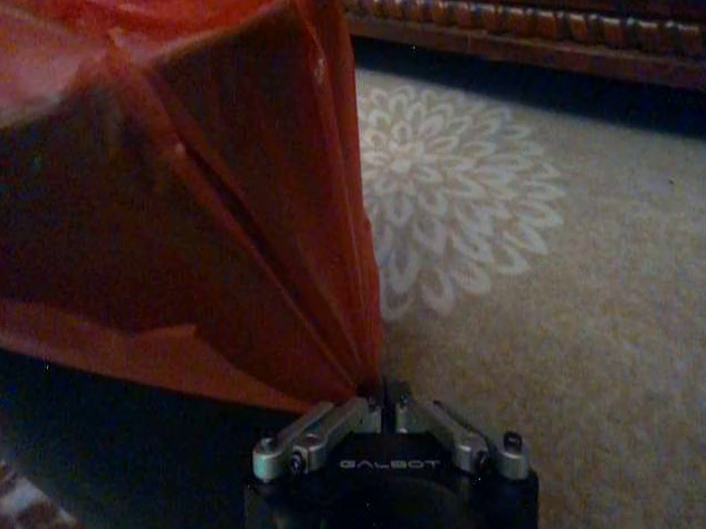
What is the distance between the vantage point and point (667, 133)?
0.533m

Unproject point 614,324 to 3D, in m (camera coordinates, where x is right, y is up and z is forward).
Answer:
(0.262, -0.045, 0.355)

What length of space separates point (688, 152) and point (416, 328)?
18.05 inches

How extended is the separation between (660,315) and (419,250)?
24.9 cm

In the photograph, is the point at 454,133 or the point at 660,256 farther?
the point at 454,133

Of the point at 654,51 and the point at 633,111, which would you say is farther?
the point at 633,111

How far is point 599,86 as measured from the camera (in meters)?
0.630

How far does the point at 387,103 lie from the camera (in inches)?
26.77

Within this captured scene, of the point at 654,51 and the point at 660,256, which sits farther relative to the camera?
the point at 654,51

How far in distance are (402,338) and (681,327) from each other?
270 millimetres

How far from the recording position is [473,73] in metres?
0.713

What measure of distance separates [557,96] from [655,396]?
1.487 ft

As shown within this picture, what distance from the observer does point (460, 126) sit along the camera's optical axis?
1.998ft

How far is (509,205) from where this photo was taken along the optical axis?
478 millimetres

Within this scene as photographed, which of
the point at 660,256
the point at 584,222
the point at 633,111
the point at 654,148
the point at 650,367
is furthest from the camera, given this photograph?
the point at 633,111

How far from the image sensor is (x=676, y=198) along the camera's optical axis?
45.2 centimetres

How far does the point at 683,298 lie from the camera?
1.193ft

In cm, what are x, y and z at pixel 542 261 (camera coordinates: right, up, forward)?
(21.9, 0.2, 41.5)

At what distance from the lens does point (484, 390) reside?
32.9 cm

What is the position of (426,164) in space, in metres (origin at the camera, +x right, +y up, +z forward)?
(0.112, 0.114, 0.553)

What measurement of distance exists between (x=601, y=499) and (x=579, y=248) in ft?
0.745

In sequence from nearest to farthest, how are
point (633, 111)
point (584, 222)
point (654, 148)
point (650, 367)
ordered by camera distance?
point (650, 367) < point (584, 222) < point (654, 148) < point (633, 111)

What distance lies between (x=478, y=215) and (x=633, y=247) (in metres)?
0.175
